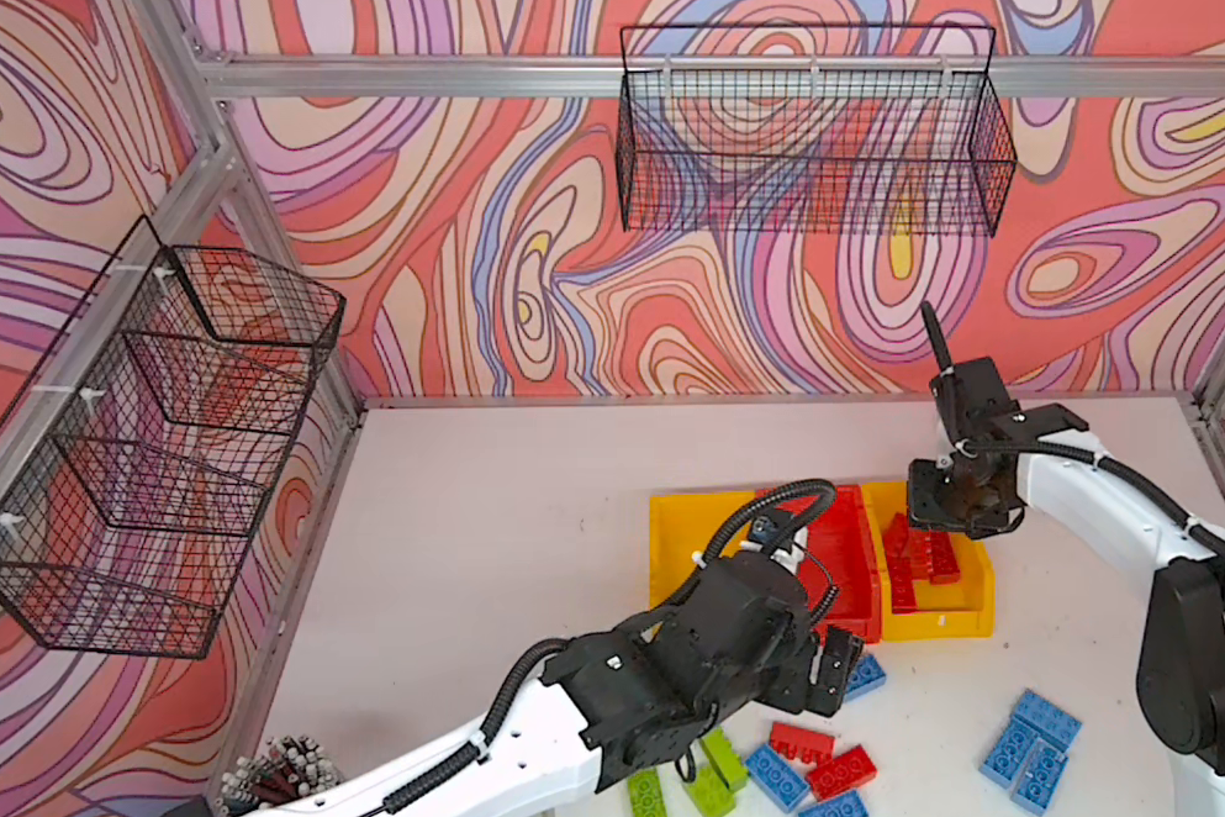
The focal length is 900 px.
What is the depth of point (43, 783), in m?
0.73
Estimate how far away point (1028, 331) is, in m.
1.21
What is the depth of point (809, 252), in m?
1.12
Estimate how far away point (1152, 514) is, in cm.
62.2
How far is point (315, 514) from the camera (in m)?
1.18
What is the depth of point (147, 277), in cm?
80.9
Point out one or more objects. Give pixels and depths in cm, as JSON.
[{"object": "blue lego brick", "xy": [1038, 717], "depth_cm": 92.6}, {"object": "blue lego brick", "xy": [1010, 750], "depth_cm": 90.0}, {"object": "blue lego brick", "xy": [1038, 783], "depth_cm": 88.3}]
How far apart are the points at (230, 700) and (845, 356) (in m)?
0.86
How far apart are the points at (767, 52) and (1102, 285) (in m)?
0.53
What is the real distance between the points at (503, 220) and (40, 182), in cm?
45.6
